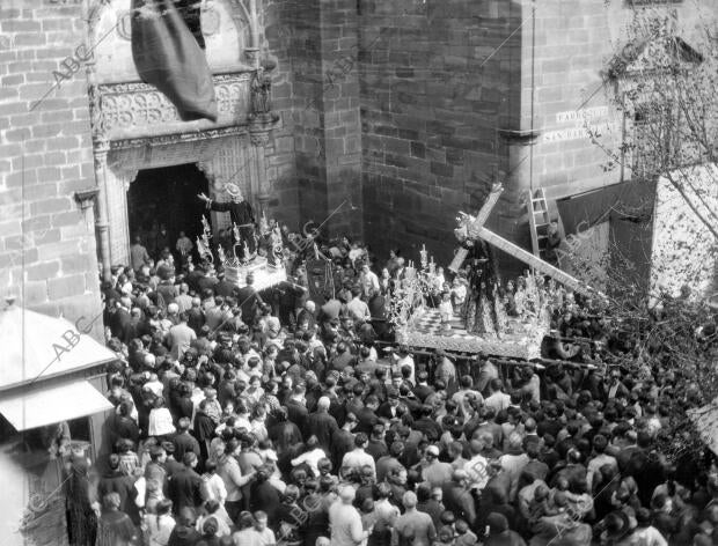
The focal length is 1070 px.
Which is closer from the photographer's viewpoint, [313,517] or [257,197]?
[313,517]

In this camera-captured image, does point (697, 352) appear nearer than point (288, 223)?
Yes

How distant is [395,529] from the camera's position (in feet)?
29.4

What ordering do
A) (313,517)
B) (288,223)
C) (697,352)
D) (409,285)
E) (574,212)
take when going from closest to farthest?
(313,517), (697,352), (409,285), (574,212), (288,223)

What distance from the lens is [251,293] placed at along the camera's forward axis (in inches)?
635

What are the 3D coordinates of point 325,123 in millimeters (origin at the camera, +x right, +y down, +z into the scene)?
(-622, -2828, 20266)

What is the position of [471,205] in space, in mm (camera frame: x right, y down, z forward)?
(1950, -1170, 18562)

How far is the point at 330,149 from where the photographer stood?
2041cm

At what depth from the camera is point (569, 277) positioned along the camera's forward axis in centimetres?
1436

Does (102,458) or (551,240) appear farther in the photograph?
(551,240)

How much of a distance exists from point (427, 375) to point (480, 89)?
21.2 ft

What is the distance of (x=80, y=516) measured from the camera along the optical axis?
1052 cm

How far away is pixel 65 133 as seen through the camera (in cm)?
1255

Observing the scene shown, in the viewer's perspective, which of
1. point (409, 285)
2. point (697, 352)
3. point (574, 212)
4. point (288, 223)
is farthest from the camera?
point (288, 223)

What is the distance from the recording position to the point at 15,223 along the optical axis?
1226 centimetres

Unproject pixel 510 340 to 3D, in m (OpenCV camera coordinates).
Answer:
(1.94, 0.87, 13.77)

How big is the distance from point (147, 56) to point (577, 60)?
7222mm

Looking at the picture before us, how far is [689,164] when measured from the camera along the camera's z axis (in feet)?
45.4

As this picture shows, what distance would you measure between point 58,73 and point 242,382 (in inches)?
163

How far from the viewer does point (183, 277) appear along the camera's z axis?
16984mm

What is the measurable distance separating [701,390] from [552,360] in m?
2.75

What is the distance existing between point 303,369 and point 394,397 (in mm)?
1729

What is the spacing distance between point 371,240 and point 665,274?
665 cm
